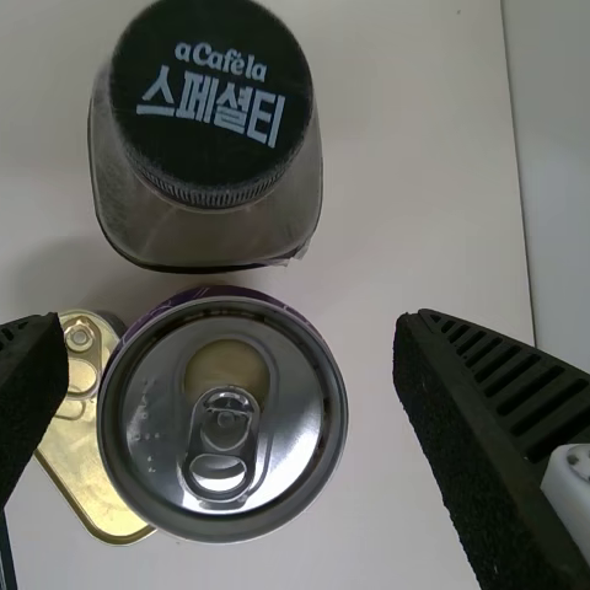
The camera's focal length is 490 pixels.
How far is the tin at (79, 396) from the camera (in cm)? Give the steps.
Real size ≈ 9.9 cm
Endpoints: (67, 312), (101, 540)
Size in the image = √((101 - 67)² + (540 - 312)²) = 231 px
Depth = focal length × real size / size in the image = 490 × 9.9 / 231 = 21.0 cm
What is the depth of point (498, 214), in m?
0.276
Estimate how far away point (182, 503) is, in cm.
10.7
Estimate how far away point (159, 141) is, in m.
0.089
